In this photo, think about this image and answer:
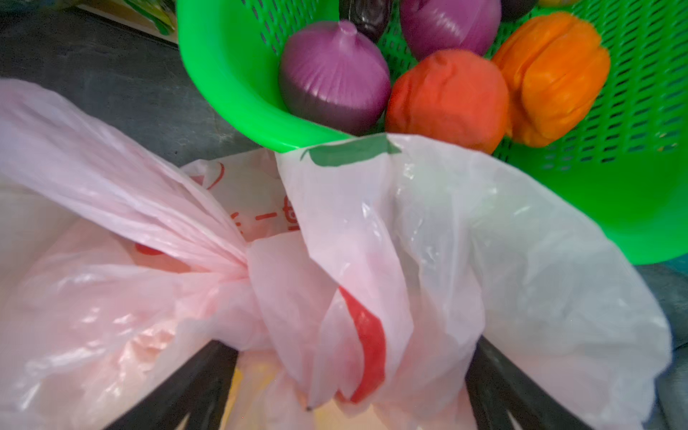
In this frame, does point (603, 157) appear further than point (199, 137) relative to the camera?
No

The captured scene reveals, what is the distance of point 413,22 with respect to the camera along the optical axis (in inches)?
6.41

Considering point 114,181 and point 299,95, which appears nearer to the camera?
point 114,181

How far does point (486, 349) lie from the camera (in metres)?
0.08

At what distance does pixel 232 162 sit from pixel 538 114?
0.710 ft

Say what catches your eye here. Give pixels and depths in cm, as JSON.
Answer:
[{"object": "pink plastic bag", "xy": [111, 297], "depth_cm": 9.2}]

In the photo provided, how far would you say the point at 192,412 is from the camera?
3.04 inches

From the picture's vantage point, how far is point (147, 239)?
0.297 feet

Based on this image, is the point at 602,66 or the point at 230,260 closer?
the point at 230,260

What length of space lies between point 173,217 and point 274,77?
0.10m

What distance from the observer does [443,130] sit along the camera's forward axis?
13.6 centimetres

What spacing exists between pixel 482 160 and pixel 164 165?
124 mm

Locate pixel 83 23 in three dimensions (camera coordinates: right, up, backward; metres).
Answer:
(-0.219, 0.142, -0.199)

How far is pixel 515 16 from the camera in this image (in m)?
0.18

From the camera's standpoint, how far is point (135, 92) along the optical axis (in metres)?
0.20

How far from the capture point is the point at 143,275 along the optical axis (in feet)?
0.31

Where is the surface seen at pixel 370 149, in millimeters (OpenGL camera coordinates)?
(8, 18, -80)

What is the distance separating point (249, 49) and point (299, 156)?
8.3 cm
